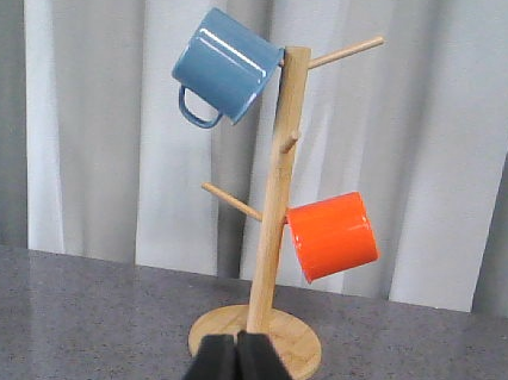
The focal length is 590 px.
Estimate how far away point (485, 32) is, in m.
0.575
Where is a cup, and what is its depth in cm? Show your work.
Location: (225, 64)
Edges: (183, 52), (255, 97)
Size in pixels = sqrt((255 - 183)**2 + (97 - 52)**2) = 85 px
Physical size ~ 6.7 cm
Depth = focal length * physical size / size in pixels = 590 * 6.7 / 85 = 46.5 cm
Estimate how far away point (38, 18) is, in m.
0.623
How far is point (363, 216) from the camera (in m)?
0.514
